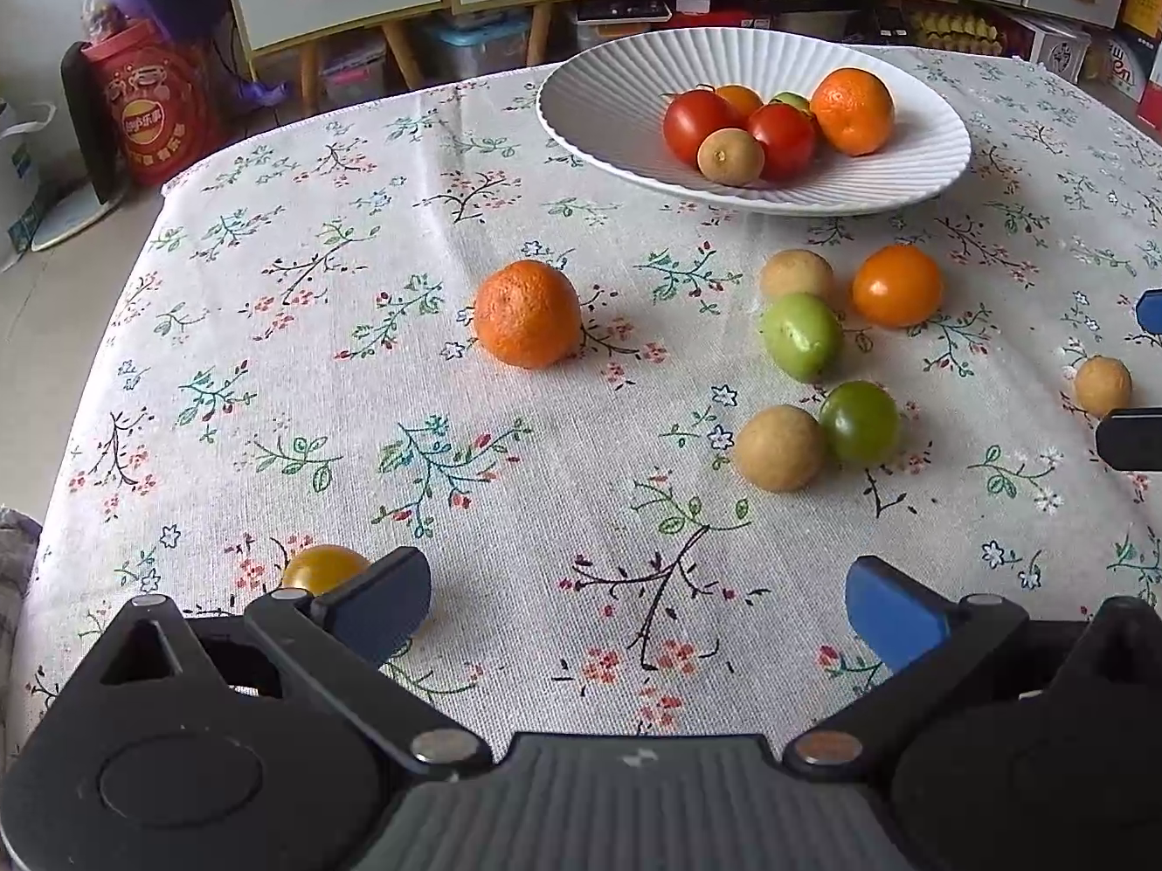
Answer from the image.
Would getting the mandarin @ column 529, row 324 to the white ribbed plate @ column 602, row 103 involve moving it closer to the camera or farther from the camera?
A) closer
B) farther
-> B
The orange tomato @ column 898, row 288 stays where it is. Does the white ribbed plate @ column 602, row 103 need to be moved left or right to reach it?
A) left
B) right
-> B
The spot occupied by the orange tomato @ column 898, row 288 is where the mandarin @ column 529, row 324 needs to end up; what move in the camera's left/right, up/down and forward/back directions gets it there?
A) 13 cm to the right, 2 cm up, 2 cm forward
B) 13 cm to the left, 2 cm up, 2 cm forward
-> A
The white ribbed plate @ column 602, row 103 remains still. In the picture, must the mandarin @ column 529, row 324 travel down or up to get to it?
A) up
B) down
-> A
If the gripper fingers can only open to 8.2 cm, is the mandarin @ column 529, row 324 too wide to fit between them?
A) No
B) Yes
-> A
